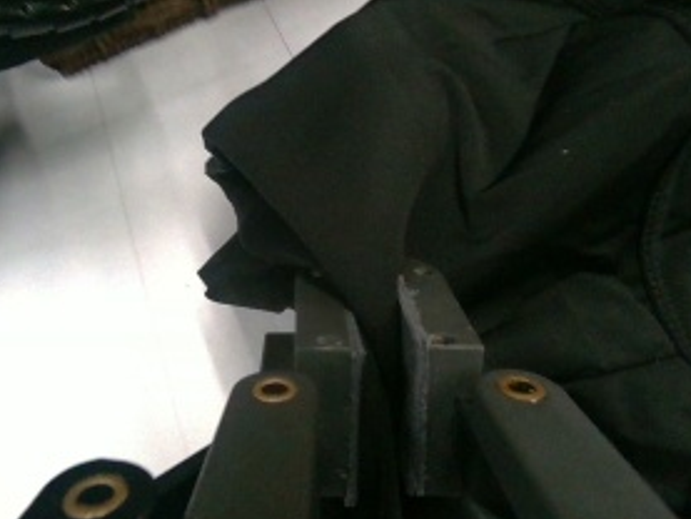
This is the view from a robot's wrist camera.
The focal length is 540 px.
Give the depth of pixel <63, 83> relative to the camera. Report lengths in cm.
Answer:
Around 25.9 cm.
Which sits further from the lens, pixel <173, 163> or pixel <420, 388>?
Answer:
Pixel <173, 163>.
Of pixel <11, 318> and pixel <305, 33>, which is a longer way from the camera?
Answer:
Pixel <305, 33>.
